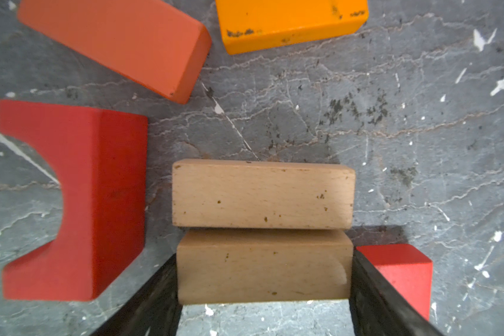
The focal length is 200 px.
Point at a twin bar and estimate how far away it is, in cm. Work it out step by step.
Pixel: (262, 193)
Endpoints: (172, 192), (354, 196)
Size in pixels = √((354 - 172)² + (196 - 192)²) = 182 px
Physical size ≈ 7.5 cm
Depth = focal length × physical size / size in pixels = 200 × 7.5 / 182 = 8.2 cm
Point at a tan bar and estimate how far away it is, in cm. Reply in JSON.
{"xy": [265, 267], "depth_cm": 8.2}
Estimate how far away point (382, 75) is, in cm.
9.4
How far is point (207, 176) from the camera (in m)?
0.080
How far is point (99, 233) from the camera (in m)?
0.067
